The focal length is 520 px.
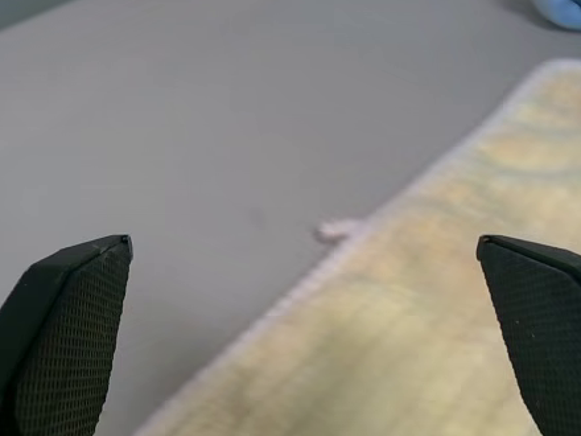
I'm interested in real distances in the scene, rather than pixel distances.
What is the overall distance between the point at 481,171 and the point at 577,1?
8.69 inches

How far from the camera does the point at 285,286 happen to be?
0.762 feet

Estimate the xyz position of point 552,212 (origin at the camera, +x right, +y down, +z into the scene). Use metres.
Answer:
(0.122, -0.003, 0.253)

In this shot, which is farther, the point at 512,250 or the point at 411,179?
the point at 411,179

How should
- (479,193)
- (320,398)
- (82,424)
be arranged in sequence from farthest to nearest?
1. (479,193)
2. (320,398)
3. (82,424)

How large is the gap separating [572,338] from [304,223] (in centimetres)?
18.7

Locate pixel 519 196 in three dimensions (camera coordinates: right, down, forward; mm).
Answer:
(111, -11, 263)

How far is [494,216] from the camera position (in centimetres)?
25.4

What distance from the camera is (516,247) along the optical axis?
0.317ft

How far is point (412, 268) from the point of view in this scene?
23.5 centimetres

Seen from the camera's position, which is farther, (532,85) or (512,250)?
(532,85)

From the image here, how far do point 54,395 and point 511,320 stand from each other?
77mm

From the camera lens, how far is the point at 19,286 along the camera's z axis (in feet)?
0.234

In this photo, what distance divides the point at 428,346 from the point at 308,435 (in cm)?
5.8

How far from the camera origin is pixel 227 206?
27.3cm

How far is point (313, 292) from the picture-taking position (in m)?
0.229

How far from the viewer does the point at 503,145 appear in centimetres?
29.7

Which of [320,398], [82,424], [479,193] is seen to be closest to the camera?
[82,424]

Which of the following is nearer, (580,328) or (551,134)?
(580,328)

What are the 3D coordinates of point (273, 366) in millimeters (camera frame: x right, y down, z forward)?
(-6, 57, 203)

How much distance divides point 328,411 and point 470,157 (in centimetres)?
16.7

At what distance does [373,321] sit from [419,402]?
3.8cm

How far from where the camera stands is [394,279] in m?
0.232
